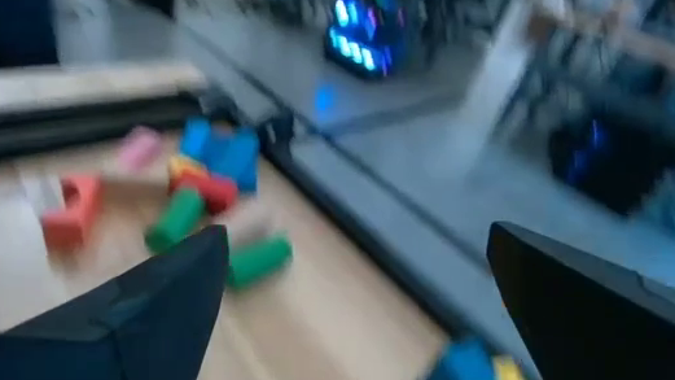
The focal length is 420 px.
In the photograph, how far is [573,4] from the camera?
251.1cm

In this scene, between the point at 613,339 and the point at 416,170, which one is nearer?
the point at 613,339

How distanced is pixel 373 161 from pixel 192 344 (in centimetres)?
212.8

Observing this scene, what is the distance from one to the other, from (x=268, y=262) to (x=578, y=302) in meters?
0.296

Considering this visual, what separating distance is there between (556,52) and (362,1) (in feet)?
4.254

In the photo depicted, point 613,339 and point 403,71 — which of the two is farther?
point 403,71

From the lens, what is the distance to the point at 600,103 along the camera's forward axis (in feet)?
7.651

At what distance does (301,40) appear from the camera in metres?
3.366

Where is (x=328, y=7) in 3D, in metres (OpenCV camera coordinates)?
(-0.080, -1.556, 3.512)

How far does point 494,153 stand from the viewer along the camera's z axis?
2.630 metres

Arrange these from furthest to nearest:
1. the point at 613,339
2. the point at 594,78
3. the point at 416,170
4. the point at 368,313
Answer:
1. the point at 594,78
2. the point at 416,170
3. the point at 368,313
4. the point at 613,339

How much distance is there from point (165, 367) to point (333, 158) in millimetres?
2051

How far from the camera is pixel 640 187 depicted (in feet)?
7.468

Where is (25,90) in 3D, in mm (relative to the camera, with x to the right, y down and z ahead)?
(-379, -121, 480)

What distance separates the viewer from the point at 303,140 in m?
2.174

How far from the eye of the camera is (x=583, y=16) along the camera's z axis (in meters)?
2.421

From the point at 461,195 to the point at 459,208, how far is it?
12.6 centimetres

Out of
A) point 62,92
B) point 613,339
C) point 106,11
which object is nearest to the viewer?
point 613,339

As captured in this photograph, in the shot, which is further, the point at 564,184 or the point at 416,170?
the point at 564,184

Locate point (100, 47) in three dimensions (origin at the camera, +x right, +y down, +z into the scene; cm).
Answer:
(-142.1, -85.4, 239.2)

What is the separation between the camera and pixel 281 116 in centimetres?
52.9

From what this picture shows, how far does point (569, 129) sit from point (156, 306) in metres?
3.180

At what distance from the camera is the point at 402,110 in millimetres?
2786
